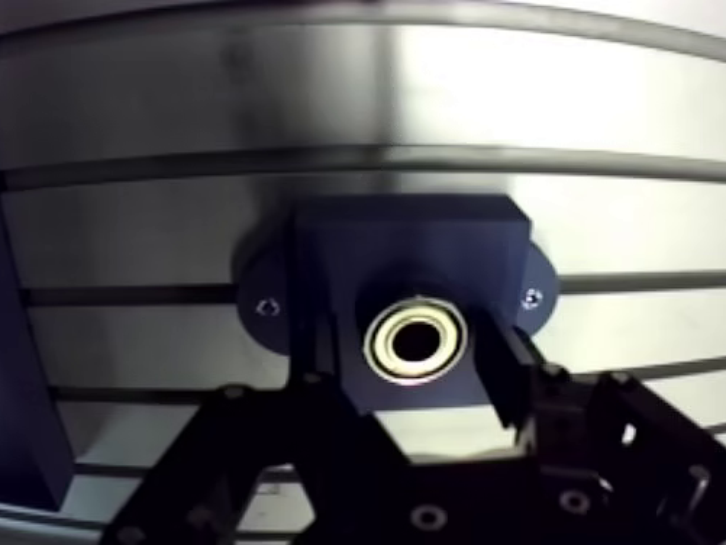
- Estimate how far from the lens the bearing located at (377, 341) is.
- Its depth is about 176 millimetres.
- What's the distance from my viewpoint to the housing located at (410, 239)?
- The housing located at (410, 239) sits about 171 millimetres away.
- how far away is the housing located at (410, 239) from pixel (715, 77)
- 141 millimetres
- How far back from the lens is pixel (215, 218)?
- 187 millimetres, roughly.
- Give me the depth of pixel (325, 171).
- Depth: 184 millimetres.
- Need the closer of pixel (642, 263) and pixel (715, 77) to the camera.
- It looks like pixel (715, 77) is nearer.
